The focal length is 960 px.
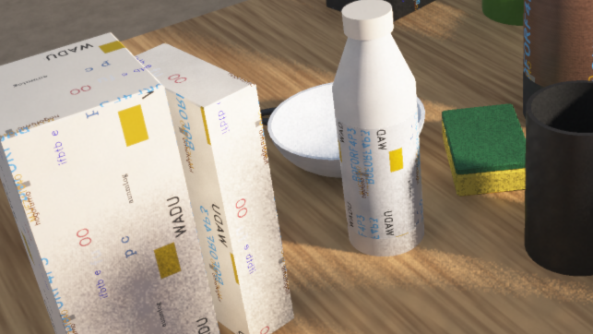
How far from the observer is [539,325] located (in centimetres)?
56.5

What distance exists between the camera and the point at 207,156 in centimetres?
51.3

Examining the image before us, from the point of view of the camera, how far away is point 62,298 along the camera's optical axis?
450mm

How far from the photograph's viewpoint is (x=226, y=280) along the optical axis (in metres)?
0.567

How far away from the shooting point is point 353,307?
60.0cm

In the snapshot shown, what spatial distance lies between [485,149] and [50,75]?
1.144 ft

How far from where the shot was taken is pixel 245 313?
1.860ft

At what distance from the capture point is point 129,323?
0.474 m

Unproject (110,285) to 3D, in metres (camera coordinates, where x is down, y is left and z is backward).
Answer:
(0.057, 0.089, -0.459)

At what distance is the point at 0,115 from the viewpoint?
16.55 inches

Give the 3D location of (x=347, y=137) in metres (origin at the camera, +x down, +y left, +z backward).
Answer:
(-0.018, -0.032, -0.600)

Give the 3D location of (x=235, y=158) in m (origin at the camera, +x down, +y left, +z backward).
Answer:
(-0.005, 0.033, -0.519)

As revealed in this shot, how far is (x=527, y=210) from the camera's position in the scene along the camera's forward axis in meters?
0.607
